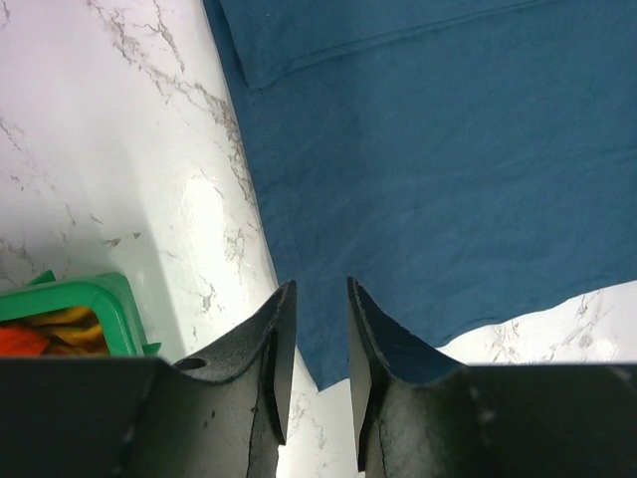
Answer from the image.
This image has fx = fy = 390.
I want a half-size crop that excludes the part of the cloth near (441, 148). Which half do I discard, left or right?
right

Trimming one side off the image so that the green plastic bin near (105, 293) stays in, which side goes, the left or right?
right

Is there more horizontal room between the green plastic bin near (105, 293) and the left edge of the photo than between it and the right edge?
no

